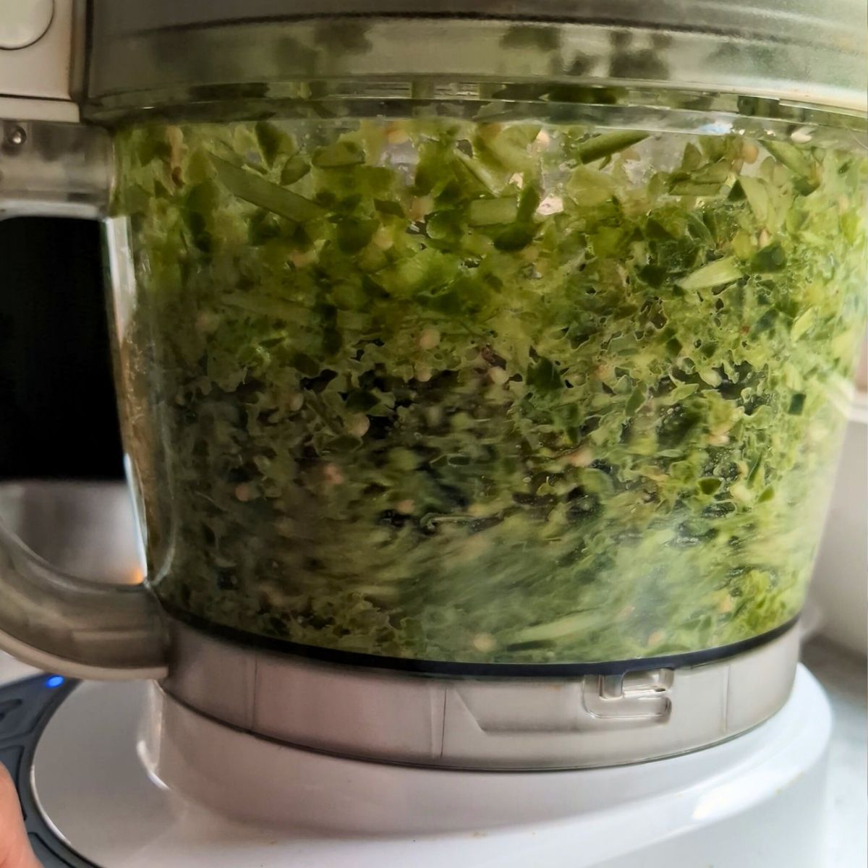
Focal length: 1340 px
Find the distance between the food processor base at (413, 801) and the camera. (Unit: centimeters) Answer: 32.4
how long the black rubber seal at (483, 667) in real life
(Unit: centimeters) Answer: 14.9
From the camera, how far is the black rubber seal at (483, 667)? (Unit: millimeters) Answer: 322
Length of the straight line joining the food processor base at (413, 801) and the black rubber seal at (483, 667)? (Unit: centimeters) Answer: 3.7
